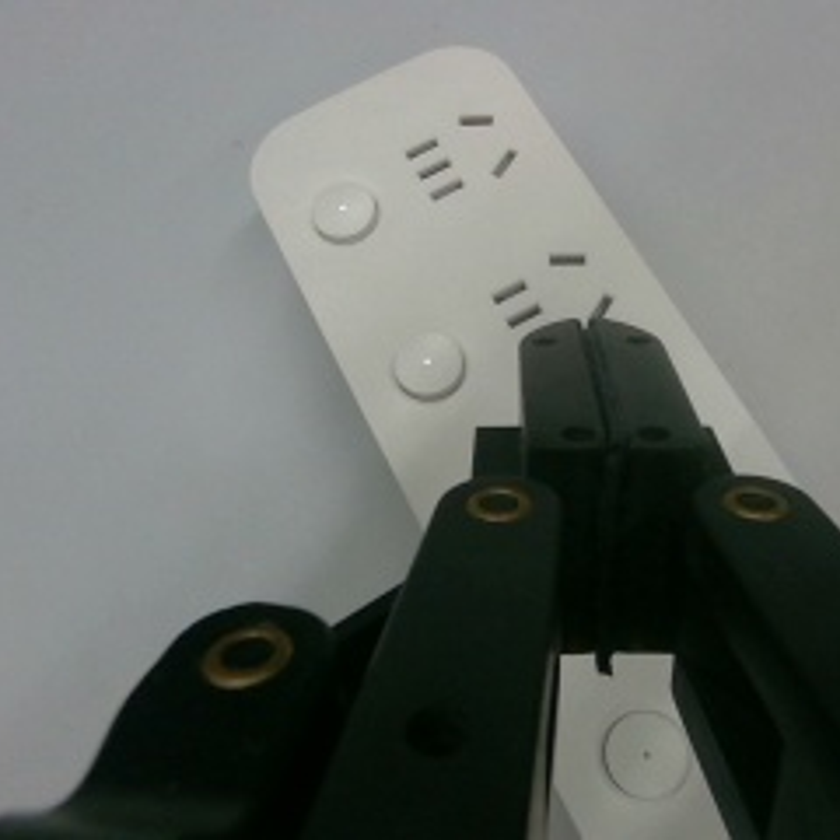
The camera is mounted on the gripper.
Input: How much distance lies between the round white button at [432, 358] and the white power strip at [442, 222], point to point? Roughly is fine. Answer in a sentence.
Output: A string stretched from the round white button at [432, 358] to the white power strip at [442, 222] would measure 0.03 meters.
